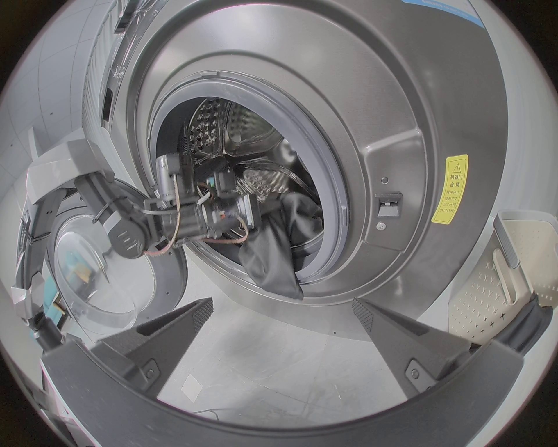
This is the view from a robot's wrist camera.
Does the dark grey fabric garment at x=273, y=255 lie farther from the camera than point x=335, y=104? Yes or no?
Yes
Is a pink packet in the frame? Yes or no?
No
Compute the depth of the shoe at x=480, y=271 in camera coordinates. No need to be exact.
No shoe in this image
Compute the depth of point x=330, y=355 in camera coordinates. No need to be exact.
13in
Where in the image do you see the grey rubber door seal, and how far from the camera (in inches)?
x=332, y=191, 4in
